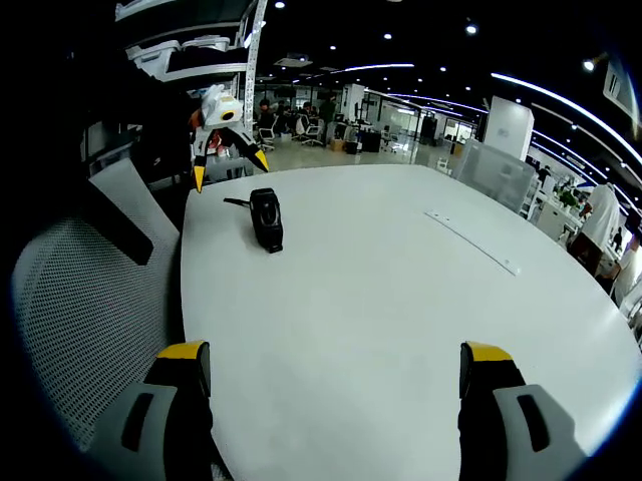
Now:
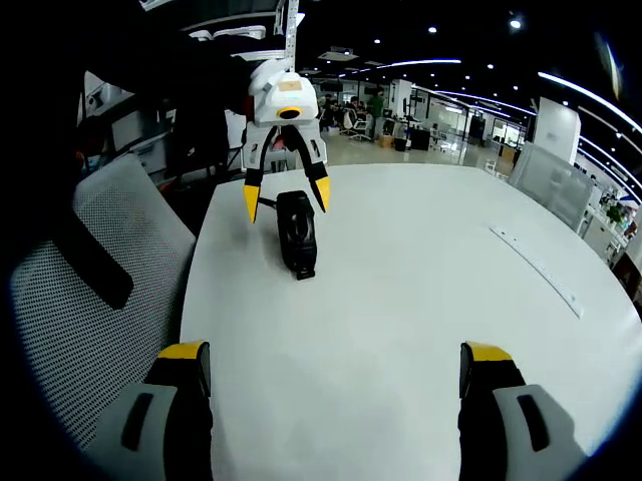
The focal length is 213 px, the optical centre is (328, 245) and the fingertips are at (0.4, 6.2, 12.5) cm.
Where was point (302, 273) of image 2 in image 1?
[274, 247]
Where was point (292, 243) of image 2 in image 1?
[264, 225]
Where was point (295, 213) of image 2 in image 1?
[267, 203]
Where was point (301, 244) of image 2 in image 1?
[271, 226]
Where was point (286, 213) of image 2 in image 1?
[260, 203]
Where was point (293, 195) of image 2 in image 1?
[261, 191]
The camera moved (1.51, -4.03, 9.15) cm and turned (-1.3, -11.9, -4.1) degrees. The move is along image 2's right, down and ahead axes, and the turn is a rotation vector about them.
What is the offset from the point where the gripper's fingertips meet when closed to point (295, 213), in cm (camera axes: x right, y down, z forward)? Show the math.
In image 1: (267, 203)
Lens distortion: too large to triangulate
Depth ≈ 25.5 cm
Right of the camera = (x - centre x) * depth / focal length = (295 - 328) * 25.5 / 213 = -4.0 cm
Down from the camera = (y - centre y) * depth / focal length = (213 - 245) * 25.5 / 213 = -3.8 cm
From the fingertips = (right, down, depth) - fingertips = (-4.0, -3.8, 25.5) - (0.4, 6.2, 12.5) = (-4.4, -10.0, 13.0) cm
Between the fingers? no
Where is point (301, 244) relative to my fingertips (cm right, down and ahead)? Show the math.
In image 1: (271, 226)
Lens distortion: small
With the camera's turn undone = (271, 226) rotated by (1.3, 11.9, 4.1) degrees = (318, 219)
Disparity in y = 219 - 244 = -25 px
Pixels from centre = 219 - 245 = -26 px
Depth = (focal length * move down - pixels from centre * move ahead) / disparity = (213 * (-4.03) - (-26) * 9.15) / (-25) = (-858.39 - (-237.9)) / (-25) = -620.49 / (-25) = 24.8 cm
Right of the camera = (x - centre x) * depth / focal length = (301 - 328) * 24.8 / 213 = -3.1 cm
Down from the camera = (y - centre y) * depth / focal length = (244 - 245) * 24.8 / 213 = -0.1 cm
From the fingertips = (right, down, depth) - fingertips = (-3.1, -0.1, 24.8) - (0.4, 6.2, 12.5) = (-3.5, -6.3, 12.3) cm
Between the fingers? no
